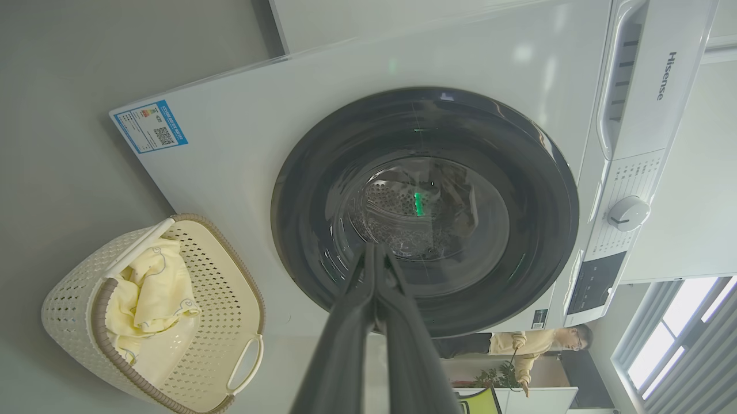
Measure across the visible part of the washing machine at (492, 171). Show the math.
Real size ~ 74.2 cm
Edges: (177, 211), (668, 150)
Size in the image = sqrt((668 - 177)**2 + (211 - 150)**2) = 495 px
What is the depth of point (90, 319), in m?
0.285
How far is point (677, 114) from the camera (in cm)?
33.8
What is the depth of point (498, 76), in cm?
33.6
